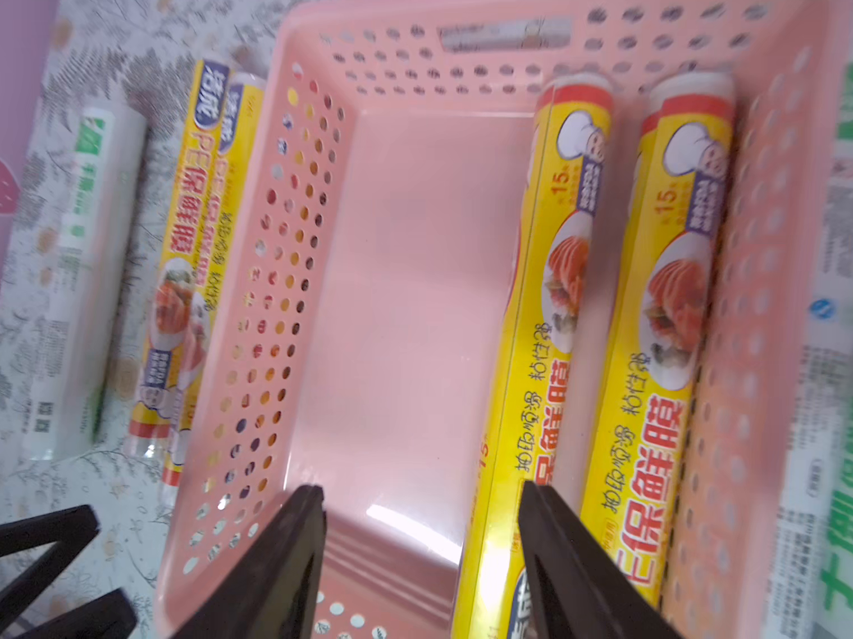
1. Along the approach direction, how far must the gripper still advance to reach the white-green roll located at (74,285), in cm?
About 23.4 centimeters.
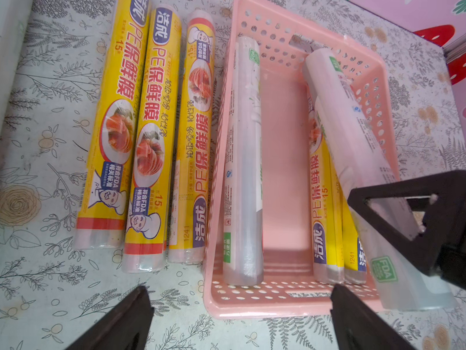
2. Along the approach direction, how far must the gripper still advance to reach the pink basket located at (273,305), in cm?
About 4.9 centimeters.
